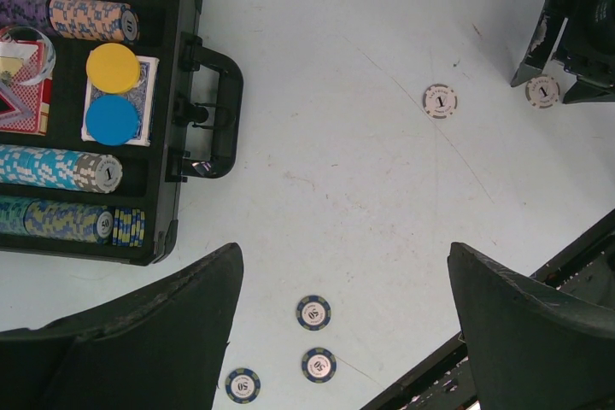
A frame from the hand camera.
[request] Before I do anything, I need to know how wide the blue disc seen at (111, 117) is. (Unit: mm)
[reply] approximately 51 mm
